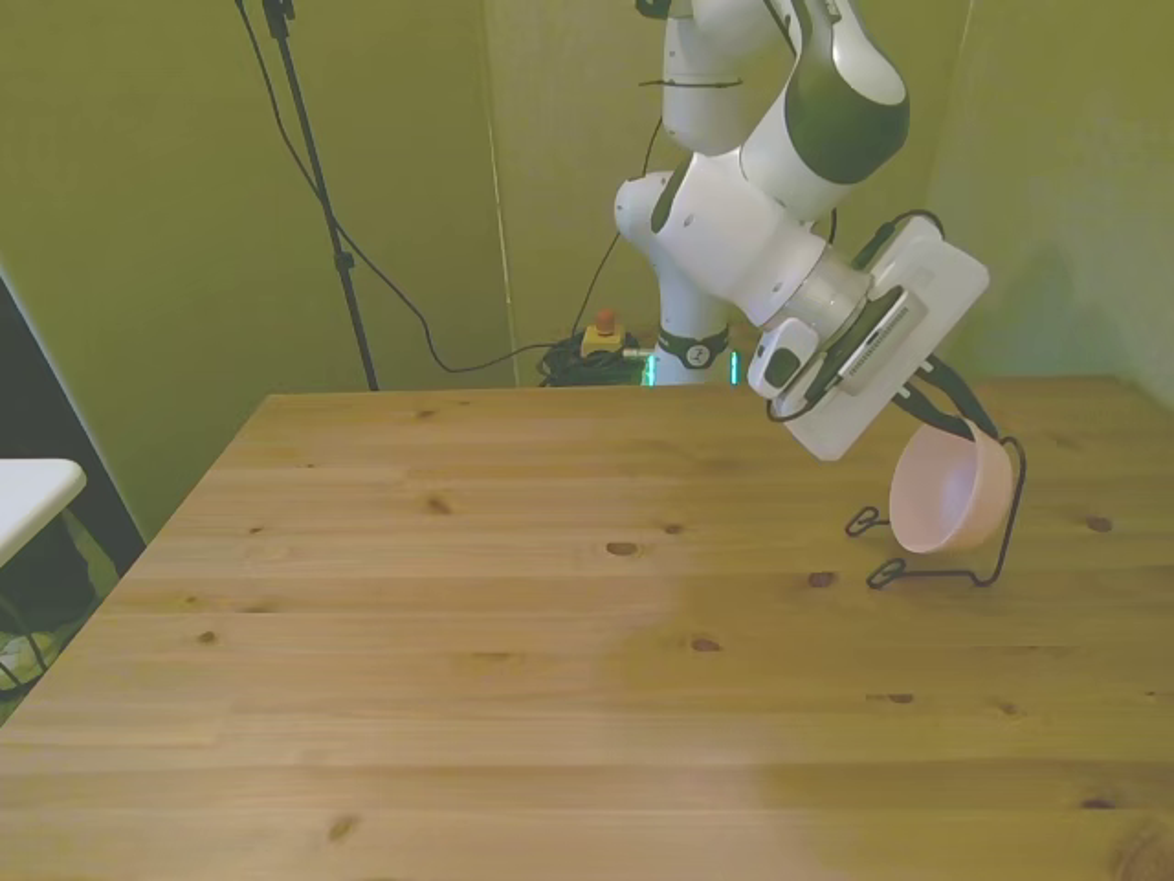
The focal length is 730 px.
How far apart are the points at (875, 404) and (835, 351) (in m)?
0.058
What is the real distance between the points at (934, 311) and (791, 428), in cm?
14.4
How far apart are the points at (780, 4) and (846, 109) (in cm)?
14.8
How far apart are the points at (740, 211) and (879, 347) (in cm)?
16.0
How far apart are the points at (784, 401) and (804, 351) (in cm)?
4.5
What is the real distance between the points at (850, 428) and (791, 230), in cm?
17.0
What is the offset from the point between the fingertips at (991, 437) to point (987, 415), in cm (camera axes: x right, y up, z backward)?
-1.1, 1.8, 1.5
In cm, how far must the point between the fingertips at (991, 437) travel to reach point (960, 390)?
5.6
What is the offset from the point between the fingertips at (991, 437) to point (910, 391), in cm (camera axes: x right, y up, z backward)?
-7.5, 3.8, 1.4
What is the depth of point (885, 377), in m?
0.595
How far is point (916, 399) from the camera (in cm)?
60.4
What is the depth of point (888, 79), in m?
0.524
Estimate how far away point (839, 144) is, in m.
0.527
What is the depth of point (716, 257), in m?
0.564
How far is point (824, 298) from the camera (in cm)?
56.0
